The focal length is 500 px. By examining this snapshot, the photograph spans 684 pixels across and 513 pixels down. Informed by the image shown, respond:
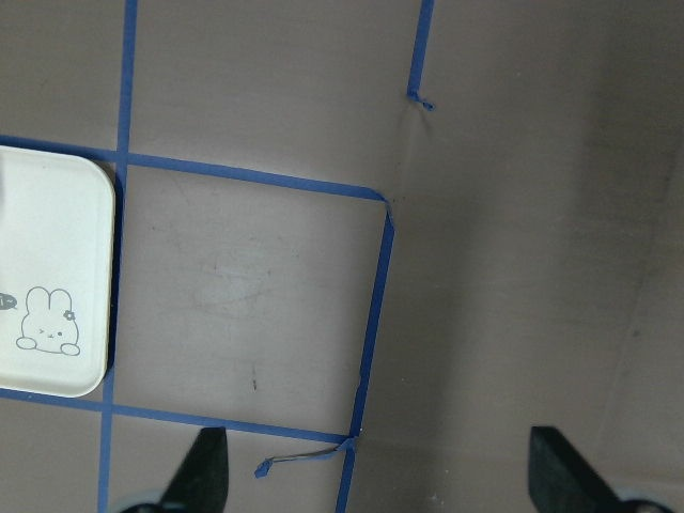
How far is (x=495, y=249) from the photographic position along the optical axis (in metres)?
0.447

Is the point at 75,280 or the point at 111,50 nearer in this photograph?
the point at 111,50

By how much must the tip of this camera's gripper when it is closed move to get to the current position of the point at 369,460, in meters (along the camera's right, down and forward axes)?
(0.012, 0.142, 0.330)

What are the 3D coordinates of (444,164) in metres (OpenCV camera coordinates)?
(0.086, -0.082, 0.431)

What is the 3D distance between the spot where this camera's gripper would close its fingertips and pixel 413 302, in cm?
30.2

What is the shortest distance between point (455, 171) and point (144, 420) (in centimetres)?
37.6

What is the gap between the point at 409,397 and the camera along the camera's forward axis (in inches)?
18.75

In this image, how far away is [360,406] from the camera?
0.478 meters

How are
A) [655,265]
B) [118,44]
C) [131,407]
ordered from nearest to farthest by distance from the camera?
[118,44] → [655,265] → [131,407]

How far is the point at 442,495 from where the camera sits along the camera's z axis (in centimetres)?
49.8

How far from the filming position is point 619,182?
43.4cm

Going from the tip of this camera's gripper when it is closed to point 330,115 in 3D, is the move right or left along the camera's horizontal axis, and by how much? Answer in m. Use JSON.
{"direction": "left", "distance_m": 0.024}

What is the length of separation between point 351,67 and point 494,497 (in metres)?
0.434

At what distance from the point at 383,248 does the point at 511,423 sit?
215mm

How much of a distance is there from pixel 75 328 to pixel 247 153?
230 millimetres

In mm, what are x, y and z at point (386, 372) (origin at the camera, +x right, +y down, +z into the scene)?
(40, 108, 471)

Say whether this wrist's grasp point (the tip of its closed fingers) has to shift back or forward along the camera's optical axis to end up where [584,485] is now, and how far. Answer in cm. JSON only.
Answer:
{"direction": "back", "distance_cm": 4.7}

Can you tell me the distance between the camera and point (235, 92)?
420mm

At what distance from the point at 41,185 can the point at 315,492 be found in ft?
1.268

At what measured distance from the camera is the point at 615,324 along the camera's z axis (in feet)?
1.513

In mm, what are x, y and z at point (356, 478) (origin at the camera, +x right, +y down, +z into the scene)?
(12, 219, 494)

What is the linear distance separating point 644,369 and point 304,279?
334 mm

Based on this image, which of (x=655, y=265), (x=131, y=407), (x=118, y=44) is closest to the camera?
(x=118, y=44)

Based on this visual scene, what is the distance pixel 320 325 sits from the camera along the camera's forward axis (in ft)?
1.516

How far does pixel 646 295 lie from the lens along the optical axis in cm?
45.5

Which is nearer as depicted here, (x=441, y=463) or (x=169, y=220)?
(x=169, y=220)
